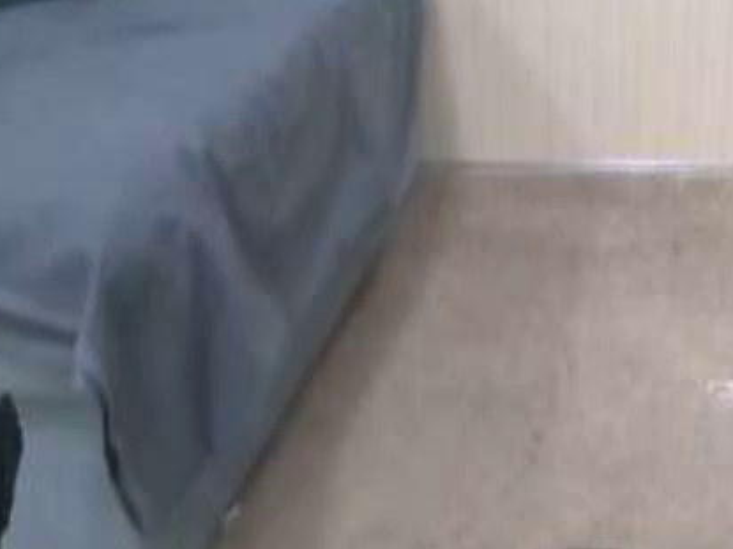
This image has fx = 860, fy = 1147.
A string stretched from the spot at pixel (x=239, y=165) to the spot at pixel (x=414, y=406) would measure 29.1 cm.
Looking at the spot at pixel (x=414, y=406) and the spot at pixel (x=239, y=165), what sits nearer the lens is the spot at pixel (x=239, y=165).
When the spot at pixel (x=555, y=214) and the spot at pixel (x=204, y=64) are compared by camera distance, the farther is the spot at pixel (x=555, y=214).
Seen from the camera, the spot at pixel (x=571, y=376) lies at a depth of 89.3 cm.
Measured from the camera, the spot at pixel (x=477, y=272) is 107.4 cm away.
